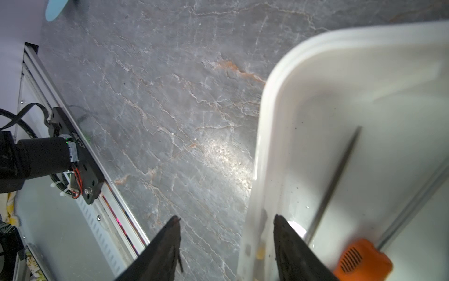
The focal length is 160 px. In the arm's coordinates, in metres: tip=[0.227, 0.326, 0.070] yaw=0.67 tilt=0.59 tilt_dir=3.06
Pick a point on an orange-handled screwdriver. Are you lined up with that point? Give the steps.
Orange-handled screwdriver: pixel (361, 257)
Spot straight below the gripper: (253, 190)
Error right in the picture ≈ 0.080 m
Error up in the picture ≈ -0.026 m
Picture right, in the arm's axes = (cos(yaw), sin(yaw)) = (cos(0.67), sin(0.67)) = (0.784, 0.621)
Picture up, in the arm's axes = (-sin(yaw), cos(yaw)) = (-0.621, 0.784)
Move = error right × picture right + error up × picture up = 0.080 × (0.784, 0.621) + (-0.026) × (-0.621, 0.784) = (0.079, 0.029) m
New position = tip + move = (0.227, 0.326) + (0.079, 0.029) = (0.306, 0.355) m
Length of the move = √(0.079² + 0.029²) = 0.084 m
Lined up (within 0.02 m)? 0.084 ≥ 0.02, so no
